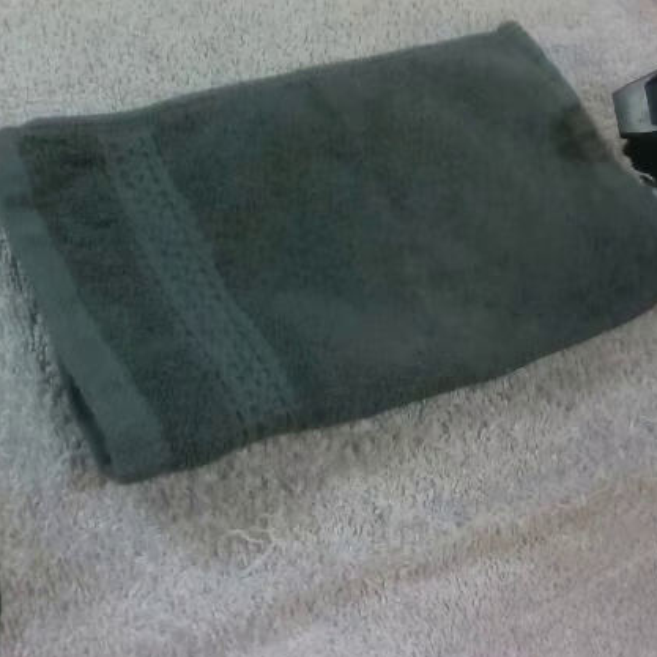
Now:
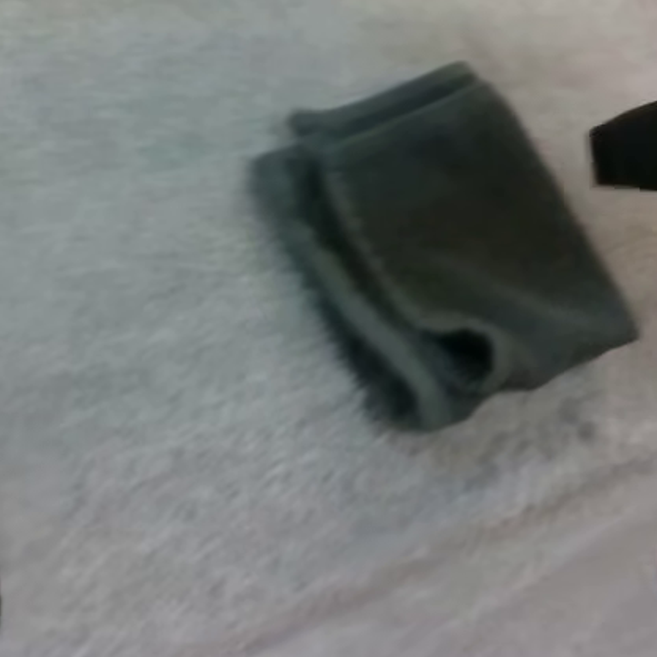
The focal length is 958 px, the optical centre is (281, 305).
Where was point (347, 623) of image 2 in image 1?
[488, 558]
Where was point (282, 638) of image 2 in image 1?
[427, 567]
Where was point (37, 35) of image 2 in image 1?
[197, 7]
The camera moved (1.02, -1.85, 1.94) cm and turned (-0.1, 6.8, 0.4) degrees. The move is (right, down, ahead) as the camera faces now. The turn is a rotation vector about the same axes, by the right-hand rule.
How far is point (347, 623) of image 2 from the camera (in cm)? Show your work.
Match in image 1: (488, 558)
Lens distortion: small
With the camera's turn undone = (488, 558) rotated by (0.1, -6.8, -0.4) degrees = (373, 551)
Disparity in y = 551 - 623 = -72 px
Pixels from centre = 551 - 305 = 246 px
Depth = (focal length · move down - pixels from centre · move ahead) / disparity = (958 · (-1.85) - 246 · 1.94) / (-72) = (-1772.3 - 477.24) / (-72) = -2249.54 / (-72) = 31.2 cm
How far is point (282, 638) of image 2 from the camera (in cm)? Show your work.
Match in image 1: (427, 567)
Lens distortion: small
With the camera's turn undone = (427, 567) rotated by (0.1, -6.8, -0.4) degrees = (314, 562)
Disparity in y = 562 - 638 = -76 px
Pixels from centre = 562 - 305 = 257 px
Depth = (focal length · move down - pixels from centre · move ahead) / disparity = (958 · (-1.85) - 257 · 1.94) / (-76) = (-1772.3 - 498.58) / (-76) = -2270.88 / (-76) = 29.9 cm
